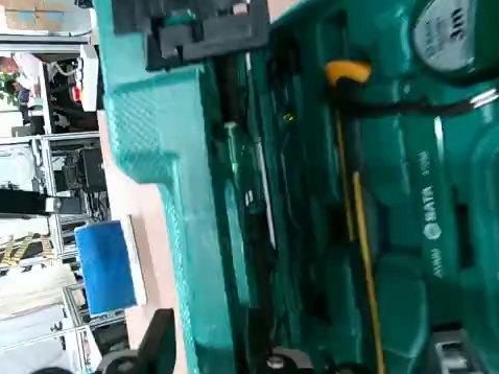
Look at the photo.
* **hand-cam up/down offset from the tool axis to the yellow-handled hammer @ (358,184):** 40 mm up
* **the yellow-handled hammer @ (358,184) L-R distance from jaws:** 94 mm right
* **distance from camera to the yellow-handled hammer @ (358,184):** 280 mm
